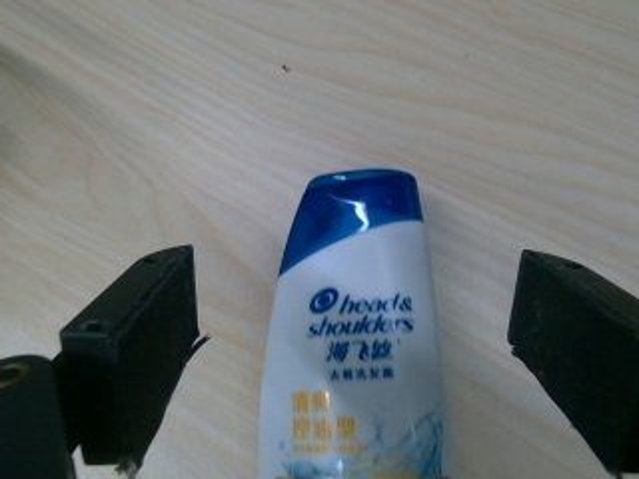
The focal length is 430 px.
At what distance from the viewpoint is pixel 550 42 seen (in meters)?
0.21

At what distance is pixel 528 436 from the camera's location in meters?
0.15

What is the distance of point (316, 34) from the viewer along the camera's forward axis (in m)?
0.22

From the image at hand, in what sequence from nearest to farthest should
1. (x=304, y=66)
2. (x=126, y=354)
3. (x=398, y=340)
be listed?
(x=126, y=354), (x=398, y=340), (x=304, y=66)

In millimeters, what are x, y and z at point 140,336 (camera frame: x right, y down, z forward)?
(-30, 16, 72)

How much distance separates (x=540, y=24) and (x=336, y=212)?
15.4 centimetres

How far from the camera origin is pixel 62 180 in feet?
0.64

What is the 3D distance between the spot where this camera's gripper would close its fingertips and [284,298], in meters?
0.04

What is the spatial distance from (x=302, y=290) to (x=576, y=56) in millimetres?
175

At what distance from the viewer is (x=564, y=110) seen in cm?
19.6

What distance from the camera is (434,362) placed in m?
0.13

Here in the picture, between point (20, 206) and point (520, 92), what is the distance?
0.23 m

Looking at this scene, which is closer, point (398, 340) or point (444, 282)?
point (398, 340)

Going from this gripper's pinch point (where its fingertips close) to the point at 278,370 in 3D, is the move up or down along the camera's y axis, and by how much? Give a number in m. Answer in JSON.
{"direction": "down", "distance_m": 0.032}

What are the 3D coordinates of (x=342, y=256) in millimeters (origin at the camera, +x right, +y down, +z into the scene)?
(7, 6, 141)

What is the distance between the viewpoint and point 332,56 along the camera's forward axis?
0.21 meters

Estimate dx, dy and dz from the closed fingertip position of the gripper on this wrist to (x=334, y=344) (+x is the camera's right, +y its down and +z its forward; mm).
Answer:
(-2, 23, 19)

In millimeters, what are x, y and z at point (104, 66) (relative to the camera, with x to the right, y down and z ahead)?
(-109, -88, 217)

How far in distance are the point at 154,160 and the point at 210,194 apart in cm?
3.3

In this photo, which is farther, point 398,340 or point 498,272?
point 498,272

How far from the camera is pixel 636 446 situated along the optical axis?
0.07 meters

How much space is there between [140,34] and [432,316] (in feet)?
0.66

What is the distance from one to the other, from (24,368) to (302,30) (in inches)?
7.97

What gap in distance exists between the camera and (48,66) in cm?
21.9

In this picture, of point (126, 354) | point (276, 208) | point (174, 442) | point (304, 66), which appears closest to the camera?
point (126, 354)

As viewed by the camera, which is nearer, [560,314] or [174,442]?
[560,314]

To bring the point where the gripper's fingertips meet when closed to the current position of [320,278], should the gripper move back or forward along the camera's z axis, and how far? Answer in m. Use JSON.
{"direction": "forward", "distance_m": 0.028}
